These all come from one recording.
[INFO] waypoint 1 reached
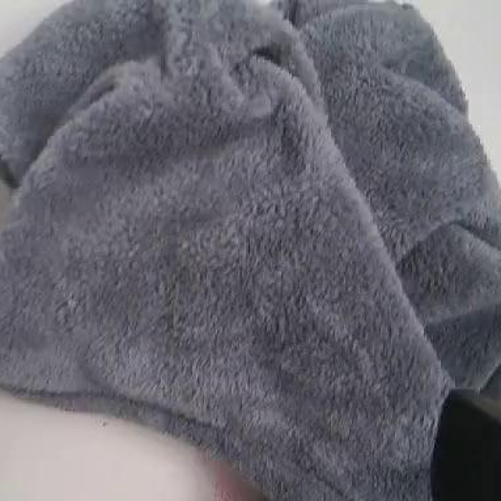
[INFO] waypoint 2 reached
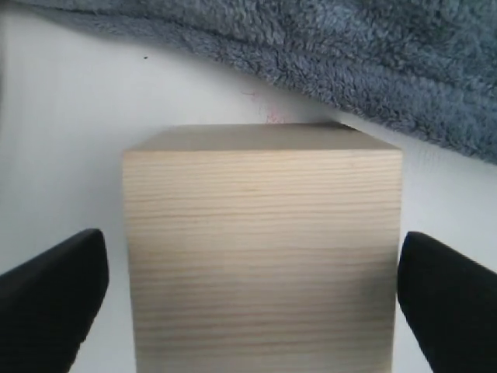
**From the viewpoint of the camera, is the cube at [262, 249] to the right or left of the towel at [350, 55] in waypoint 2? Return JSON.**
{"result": "left"}

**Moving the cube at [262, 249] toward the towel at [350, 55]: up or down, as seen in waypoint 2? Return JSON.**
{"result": "up"}

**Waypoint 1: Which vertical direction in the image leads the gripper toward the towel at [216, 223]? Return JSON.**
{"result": "up"}

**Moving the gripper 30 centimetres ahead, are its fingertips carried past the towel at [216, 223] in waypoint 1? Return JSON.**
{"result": true}

